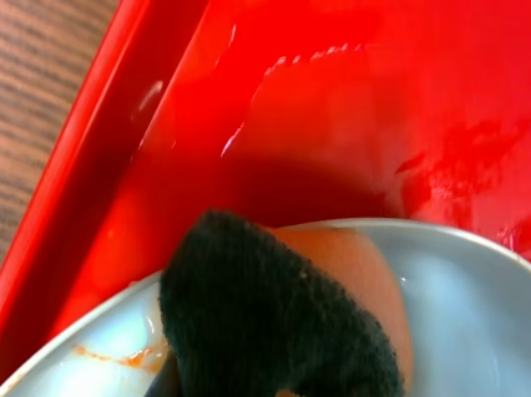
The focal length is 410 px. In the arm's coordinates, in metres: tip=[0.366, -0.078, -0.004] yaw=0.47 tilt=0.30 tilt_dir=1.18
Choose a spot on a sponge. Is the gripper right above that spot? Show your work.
Sponge: pixel (269, 330)
Spot straight below the gripper: (202, 354)
Offset right in the picture ≈ 0.006 m
Offset up in the picture ≈ 0.022 m
Picture right, in the arm's axes = (cos(yaw), sin(yaw)) = (cos(0.47), sin(0.47)) = (0.892, 0.453)
Picture up, in the arm's axes = (-sin(yaw), cos(yaw)) = (-0.453, 0.892)
Move = offset right × picture right + offset up × picture up = 0.006 × (0.892, 0.453) + 0.022 × (-0.453, 0.892) = (-0.005, 0.022) m
Target = tip + move = (0.366, -0.078) + (-0.005, 0.022) = (0.361, -0.056) m
Length of the move = √((-0.005)² + 0.022²) = 0.023 m
Lined up (within 0.02 m)? 0.023 ≥ 0.02, so no
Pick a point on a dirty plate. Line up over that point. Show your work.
Dirty plate: pixel (507, 387)
Spot straight below the gripper: (202, 354)
Offset right in the picture ≈ 0.092 m
Offset up in the picture ≈ -0.020 m
Picture right, in the arm's axes = (cos(yaw), sin(yaw)) = (cos(0.47), sin(0.47)) = (0.892, 0.453)
Picture up, in the arm's axes = (-sin(yaw), cos(yaw)) = (-0.453, 0.892)
Move = offset right × picture right + offset up × picture up = 0.092 × (0.892, 0.453) + (-0.020) × (-0.453, 0.892) = (0.091, 0.024) m
Target = tip + move = (0.366, -0.078) + (0.091, 0.024) = (0.457, -0.054) m
Length of the move = √(0.091² + 0.024²) = 0.094 m
Lined up before the move (within 0.02 m)? 0.094 ≥ 0.02, so no
